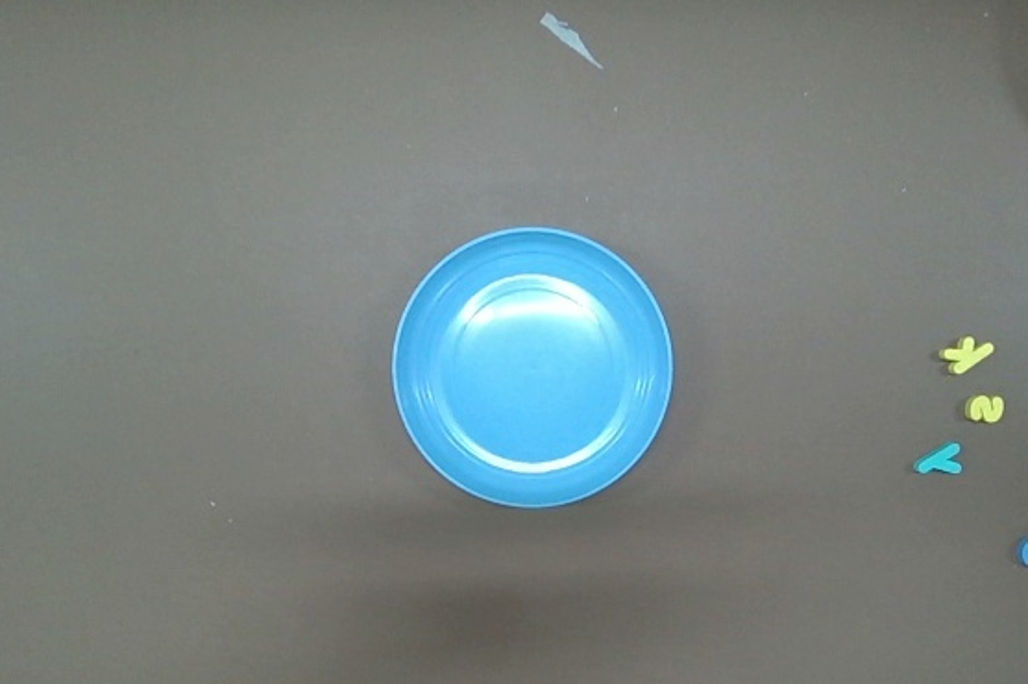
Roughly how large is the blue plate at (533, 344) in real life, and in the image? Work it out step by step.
True size ≈ 19.8 cm
Edges: (392, 366), (672, 366)
Size in pixels = 672 - 392 = 280 px
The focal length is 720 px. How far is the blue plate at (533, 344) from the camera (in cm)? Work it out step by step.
Distance = focal length * true size / size in pixels = 720 * 19.8 / 280 = 50.9 cm
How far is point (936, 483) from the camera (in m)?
0.543
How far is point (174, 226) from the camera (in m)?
0.516
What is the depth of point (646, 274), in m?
0.523
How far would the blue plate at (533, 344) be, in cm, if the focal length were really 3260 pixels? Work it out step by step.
Distance = focal length * true size / size in pixels = 3260 * 19.8 / 280 = 230.5 cm
